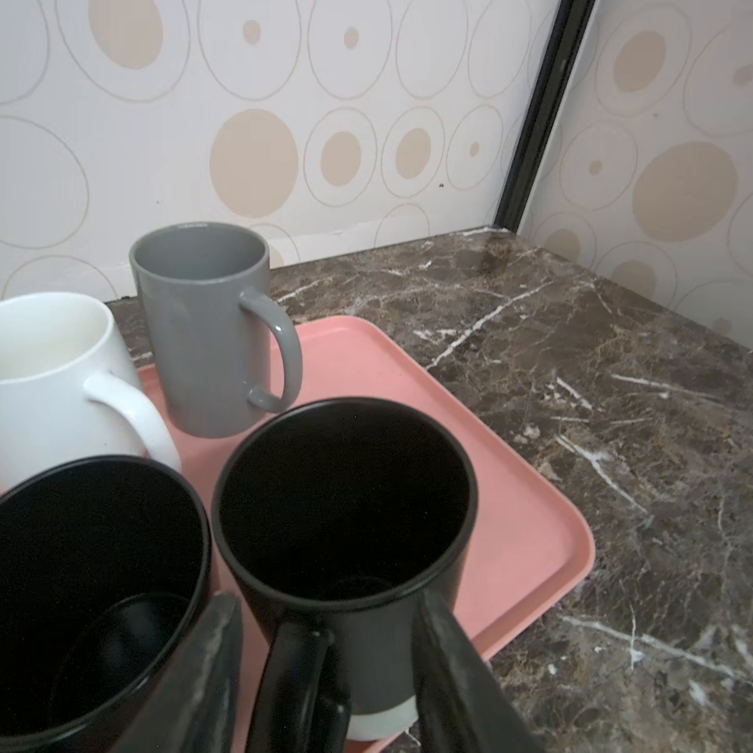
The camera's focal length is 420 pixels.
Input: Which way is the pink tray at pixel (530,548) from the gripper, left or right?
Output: Going by the photo, right.
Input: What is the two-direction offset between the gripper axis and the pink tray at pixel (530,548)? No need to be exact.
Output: It's 12 centimetres to the right and 11 centimetres down in the gripper's frame.
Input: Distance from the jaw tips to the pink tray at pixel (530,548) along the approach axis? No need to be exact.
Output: About 12 centimetres.
